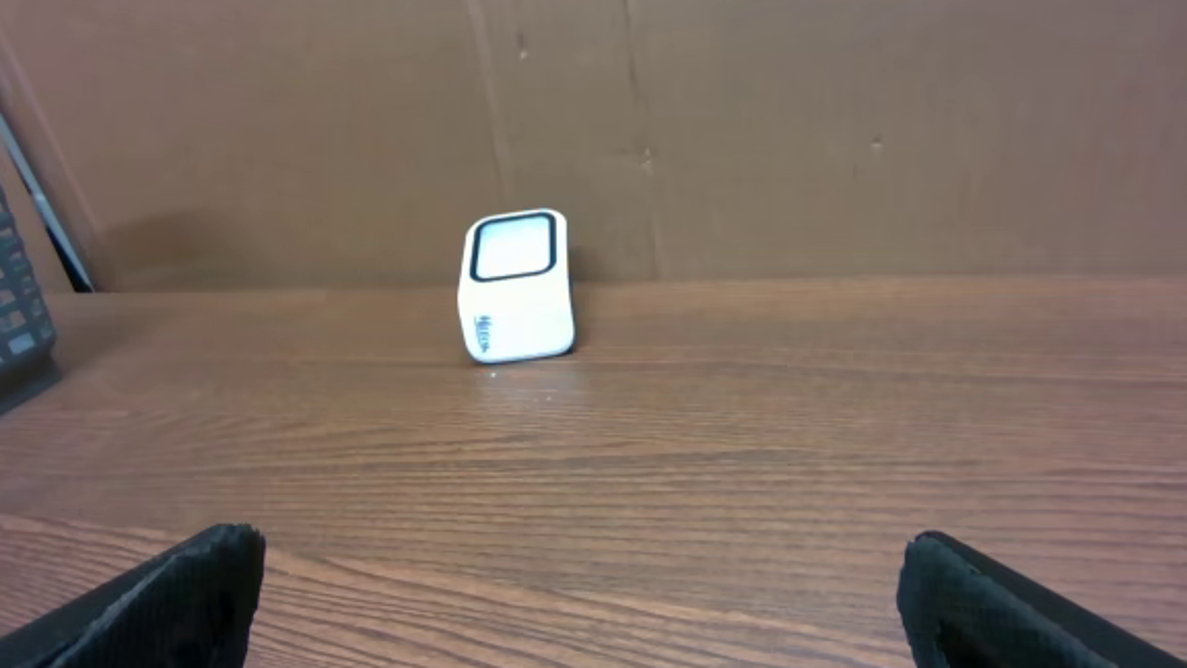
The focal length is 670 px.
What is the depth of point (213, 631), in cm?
8.4
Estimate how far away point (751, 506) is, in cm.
35.7
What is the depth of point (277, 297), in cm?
77.3
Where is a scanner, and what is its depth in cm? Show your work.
Location: (518, 289)
Opposite edges: (458, 292), (569, 281)
Size in the image = √((569 − 458)² + (292 − 281)²) = 112 px
True size ≈ 8.9 cm
Depth = focal length × true size ÷ size in the image = 670 × 8.9 ÷ 112 = 53.2 cm
